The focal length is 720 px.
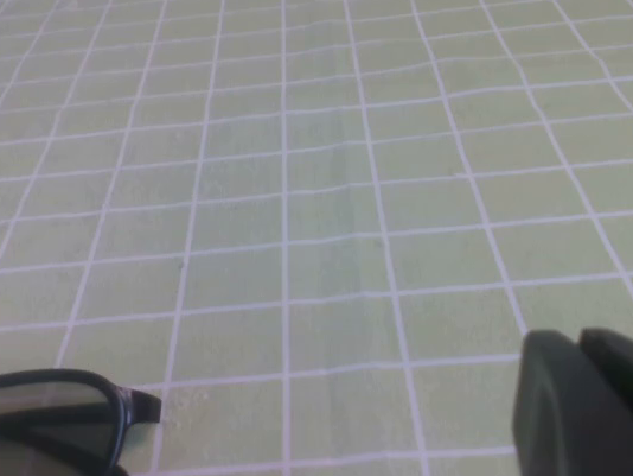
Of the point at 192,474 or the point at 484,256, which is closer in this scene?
the point at 192,474

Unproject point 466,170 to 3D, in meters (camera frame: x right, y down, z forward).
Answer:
(0.088, -0.040, 0.427)

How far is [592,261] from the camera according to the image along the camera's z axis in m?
0.36

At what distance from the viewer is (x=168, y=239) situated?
1.312ft

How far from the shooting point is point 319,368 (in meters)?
0.32

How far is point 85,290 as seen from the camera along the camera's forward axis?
14.73 inches

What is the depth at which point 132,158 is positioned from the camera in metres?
0.47

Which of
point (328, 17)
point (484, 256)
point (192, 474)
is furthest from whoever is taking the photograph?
point (328, 17)

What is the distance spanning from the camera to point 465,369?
316 mm

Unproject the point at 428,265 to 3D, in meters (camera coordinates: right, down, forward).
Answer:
(0.057, 0.014, 0.368)

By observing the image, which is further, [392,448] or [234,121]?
[234,121]

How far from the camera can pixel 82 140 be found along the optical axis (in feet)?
1.60

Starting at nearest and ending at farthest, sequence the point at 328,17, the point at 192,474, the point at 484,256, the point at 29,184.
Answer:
the point at 192,474 → the point at 484,256 → the point at 29,184 → the point at 328,17

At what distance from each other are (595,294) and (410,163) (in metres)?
0.14

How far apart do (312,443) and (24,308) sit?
17.3cm

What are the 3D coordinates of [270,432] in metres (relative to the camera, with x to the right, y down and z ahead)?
(-0.019, 0.081, 0.298)

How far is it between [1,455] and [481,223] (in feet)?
0.85

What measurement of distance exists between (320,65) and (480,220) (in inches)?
8.33

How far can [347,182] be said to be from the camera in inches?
16.86

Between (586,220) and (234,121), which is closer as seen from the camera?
(586,220)

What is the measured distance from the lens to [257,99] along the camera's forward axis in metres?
0.51

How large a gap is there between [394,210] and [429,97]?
0.12m

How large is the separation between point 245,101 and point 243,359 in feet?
0.78
